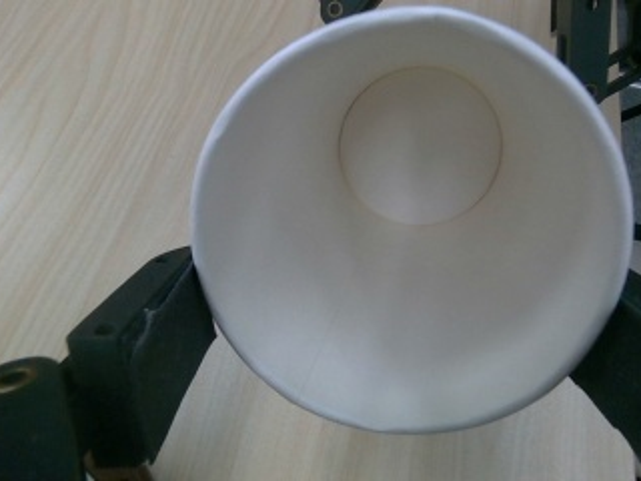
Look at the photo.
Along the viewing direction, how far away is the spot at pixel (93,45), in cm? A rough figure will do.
31 cm, roughly.
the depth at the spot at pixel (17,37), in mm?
About 306 mm.
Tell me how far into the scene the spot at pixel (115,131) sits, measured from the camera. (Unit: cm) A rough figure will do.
The spot at pixel (115,131) sits about 28 cm away.
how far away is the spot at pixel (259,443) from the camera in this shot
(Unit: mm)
Around 208 mm.
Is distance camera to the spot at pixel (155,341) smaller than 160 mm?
yes
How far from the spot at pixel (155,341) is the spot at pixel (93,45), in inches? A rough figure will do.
Looks like 12 in.
